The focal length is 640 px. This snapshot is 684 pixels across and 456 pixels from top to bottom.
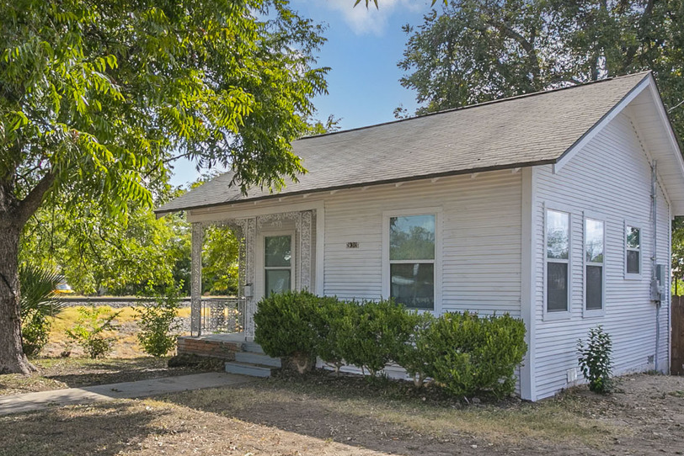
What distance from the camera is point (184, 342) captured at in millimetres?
12328

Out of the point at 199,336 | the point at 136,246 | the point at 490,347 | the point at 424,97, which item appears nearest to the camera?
the point at 490,347

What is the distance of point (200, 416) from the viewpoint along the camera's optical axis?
7.34m

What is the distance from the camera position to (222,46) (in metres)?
8.29

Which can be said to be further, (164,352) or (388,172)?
(164,352)

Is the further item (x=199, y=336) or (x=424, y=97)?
(x=424, y=97)

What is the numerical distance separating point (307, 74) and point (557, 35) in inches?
676

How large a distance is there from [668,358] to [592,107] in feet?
19.5

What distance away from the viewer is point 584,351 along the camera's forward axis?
10159 millimetres

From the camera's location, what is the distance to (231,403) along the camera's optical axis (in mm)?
8261

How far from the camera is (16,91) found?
19.8ft

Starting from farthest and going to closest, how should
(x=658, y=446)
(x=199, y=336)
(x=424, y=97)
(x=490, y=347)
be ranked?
(x=424, y=97) > (x=199, y=336) > (x=490, y=347) > (x=658, y=446)

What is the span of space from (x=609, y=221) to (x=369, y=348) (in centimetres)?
501

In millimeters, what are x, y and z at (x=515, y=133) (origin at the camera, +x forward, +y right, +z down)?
(10142, 2562, -1373)

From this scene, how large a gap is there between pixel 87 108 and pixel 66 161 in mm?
608

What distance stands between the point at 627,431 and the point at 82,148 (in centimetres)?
662

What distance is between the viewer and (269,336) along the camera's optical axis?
10670 millimetres

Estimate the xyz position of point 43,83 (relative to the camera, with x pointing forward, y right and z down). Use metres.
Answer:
(5.30, -2.51, -1.20)

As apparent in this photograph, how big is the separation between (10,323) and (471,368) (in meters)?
7.02

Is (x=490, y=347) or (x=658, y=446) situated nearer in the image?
(x=658, y=446)

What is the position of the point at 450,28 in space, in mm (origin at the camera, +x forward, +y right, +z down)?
(24652, 3804, -7128)

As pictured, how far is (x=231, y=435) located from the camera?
646 cm

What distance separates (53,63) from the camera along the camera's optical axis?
5334mm
